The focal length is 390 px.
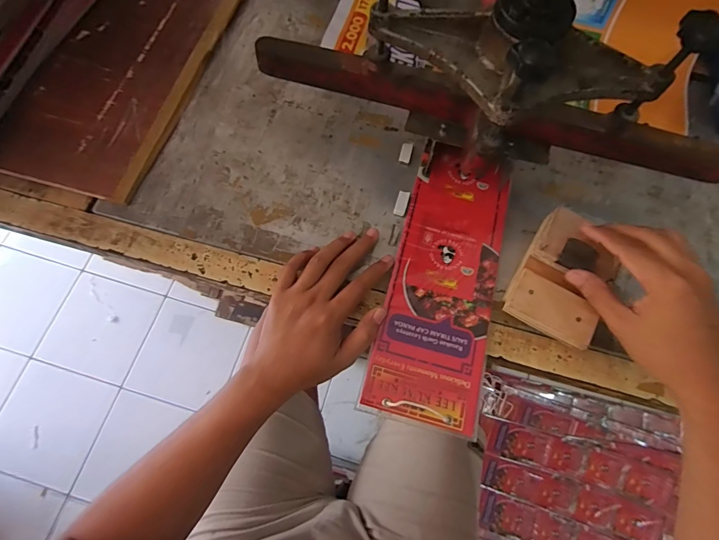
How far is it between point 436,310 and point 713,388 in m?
0.215

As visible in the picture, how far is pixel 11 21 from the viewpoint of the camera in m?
0.428

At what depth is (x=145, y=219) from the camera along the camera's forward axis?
42.0 cm

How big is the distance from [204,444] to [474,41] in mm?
442

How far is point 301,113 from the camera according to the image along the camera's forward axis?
478mm

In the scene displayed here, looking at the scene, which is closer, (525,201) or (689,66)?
(525,201)

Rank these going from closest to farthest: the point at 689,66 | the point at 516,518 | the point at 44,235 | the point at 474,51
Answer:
the point at 474,51
the point at 44,235
the point at 689,66
the point at 516,518

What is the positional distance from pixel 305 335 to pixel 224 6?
1.490 feet

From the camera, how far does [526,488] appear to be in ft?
3.732

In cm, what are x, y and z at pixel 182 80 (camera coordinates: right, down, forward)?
(-21.2, -22.7, 47.1)

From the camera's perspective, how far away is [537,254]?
39.7 cm

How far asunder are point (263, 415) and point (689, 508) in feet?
1.236

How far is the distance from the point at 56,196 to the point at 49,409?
1118mm

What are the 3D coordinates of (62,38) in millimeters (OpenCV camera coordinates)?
(-363, -282, 480)

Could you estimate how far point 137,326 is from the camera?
4.213 feet

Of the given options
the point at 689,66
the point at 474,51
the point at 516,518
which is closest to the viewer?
the point at 474,51

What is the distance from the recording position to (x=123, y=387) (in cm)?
122.0

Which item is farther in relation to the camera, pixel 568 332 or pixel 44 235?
pixel 44 235

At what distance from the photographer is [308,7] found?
0.544 metres

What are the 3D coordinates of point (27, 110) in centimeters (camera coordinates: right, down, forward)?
(-37.6, -18.1, 44.6)

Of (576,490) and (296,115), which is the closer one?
(296,115)

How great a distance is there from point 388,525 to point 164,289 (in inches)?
43.70

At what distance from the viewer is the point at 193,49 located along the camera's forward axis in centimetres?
48.6
